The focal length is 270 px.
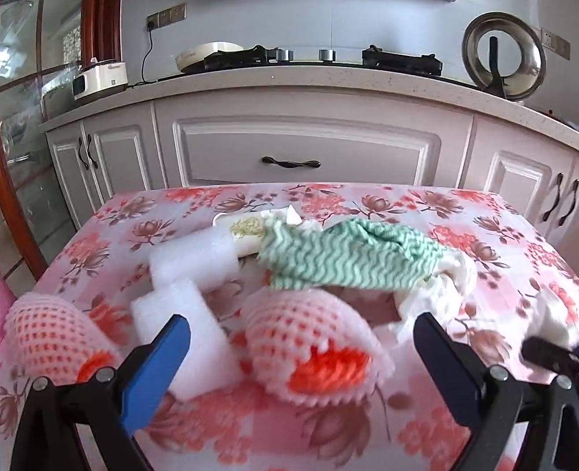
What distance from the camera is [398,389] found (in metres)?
0.166

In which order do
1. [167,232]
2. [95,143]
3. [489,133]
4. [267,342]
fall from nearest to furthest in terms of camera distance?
[267,342] → [167,232] → [489,133] → [95,143]

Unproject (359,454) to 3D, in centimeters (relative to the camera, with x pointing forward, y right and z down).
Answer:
(13.0, 4.3, 14.2)

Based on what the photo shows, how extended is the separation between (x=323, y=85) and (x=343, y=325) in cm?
46.2

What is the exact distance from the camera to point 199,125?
58.7cm

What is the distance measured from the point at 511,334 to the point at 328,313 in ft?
0.690

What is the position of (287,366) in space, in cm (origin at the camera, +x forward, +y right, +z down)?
(12.1, -0.1, 6.3)

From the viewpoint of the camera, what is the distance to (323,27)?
0.816 m

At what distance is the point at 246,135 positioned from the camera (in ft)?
1.867

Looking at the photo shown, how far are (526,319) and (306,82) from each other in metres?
0.498

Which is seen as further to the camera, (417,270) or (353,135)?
(353,135)

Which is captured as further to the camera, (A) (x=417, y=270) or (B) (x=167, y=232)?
(B) (x=167, y=232)

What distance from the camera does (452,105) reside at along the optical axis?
1.307 feet

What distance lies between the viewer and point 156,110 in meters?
0.589

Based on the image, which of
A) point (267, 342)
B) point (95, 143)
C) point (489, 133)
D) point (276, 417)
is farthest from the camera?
point (95, 143)

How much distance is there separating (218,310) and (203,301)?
0.071 metres

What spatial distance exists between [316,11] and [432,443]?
3.946 ft

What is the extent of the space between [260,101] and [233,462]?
57.1 cm

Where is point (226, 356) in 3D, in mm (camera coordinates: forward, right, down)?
(154, -40, 74)

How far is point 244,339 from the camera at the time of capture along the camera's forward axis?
212mm

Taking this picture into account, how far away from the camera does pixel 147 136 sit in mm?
641

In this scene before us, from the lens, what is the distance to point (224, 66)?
2.235 feet

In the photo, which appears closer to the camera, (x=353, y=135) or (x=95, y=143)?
(x=353, y=135)
